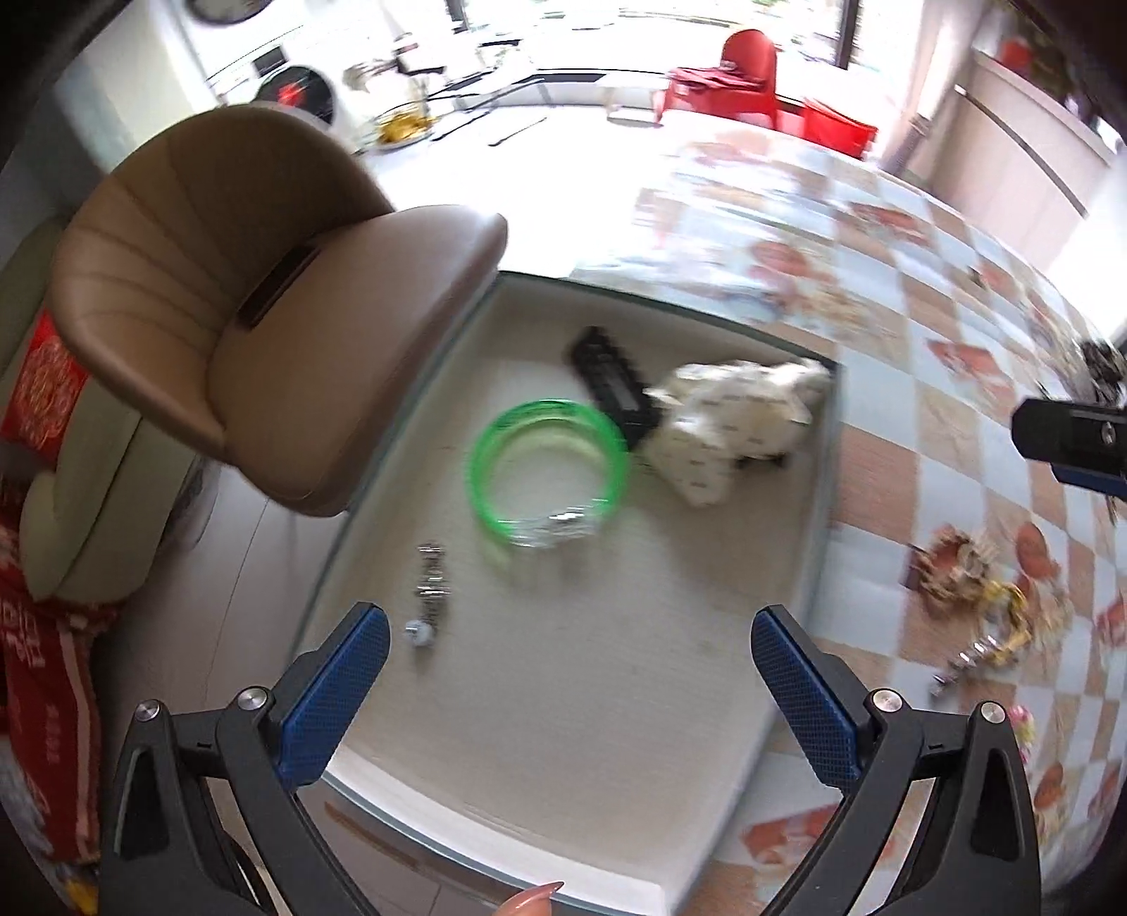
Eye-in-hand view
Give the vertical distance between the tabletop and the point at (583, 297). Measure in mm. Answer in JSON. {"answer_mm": 30}
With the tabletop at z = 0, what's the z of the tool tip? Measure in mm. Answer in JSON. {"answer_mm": 81}
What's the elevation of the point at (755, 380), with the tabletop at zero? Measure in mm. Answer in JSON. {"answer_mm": 62}
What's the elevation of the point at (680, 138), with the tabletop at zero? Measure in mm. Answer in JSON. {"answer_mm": 0}
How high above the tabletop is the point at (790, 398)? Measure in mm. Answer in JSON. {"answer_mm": 57}
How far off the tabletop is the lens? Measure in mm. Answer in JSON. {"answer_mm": 215}
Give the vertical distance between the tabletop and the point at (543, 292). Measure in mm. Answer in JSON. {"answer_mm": 28}
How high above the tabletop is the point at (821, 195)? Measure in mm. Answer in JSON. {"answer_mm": 0}
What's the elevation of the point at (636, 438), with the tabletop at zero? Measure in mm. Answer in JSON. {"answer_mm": 26}
